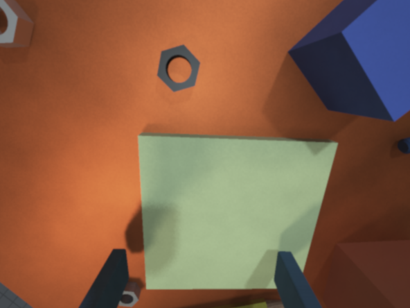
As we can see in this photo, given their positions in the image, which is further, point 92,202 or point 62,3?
point 92,202

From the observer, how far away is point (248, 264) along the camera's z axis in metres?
0.119

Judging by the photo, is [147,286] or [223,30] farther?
[147,286]

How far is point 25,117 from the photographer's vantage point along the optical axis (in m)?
0.094

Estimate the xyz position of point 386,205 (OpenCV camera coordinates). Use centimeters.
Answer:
(10.6, 3.0, 12.1)

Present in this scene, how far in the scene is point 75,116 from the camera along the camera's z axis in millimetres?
95

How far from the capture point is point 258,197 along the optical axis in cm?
10.6

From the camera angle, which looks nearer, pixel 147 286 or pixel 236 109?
pixel 236 109

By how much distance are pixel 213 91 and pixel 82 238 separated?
0.109 m

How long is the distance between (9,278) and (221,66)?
0.570 feet

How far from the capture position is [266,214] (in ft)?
0.359

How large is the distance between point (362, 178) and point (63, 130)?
158 mm

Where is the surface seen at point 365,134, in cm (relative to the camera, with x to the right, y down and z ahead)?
(8.2, -1.0, 10.6)

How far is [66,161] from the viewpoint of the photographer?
10.1 cm

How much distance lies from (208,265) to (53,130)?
0.356 feet

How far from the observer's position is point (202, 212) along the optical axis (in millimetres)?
107

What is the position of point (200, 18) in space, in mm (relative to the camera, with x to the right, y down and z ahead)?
(-2, -56, 86)

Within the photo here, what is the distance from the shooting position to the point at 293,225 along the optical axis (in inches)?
4.43

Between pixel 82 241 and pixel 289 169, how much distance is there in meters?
0.122

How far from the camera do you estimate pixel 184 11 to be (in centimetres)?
8.5

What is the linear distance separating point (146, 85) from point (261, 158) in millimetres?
64
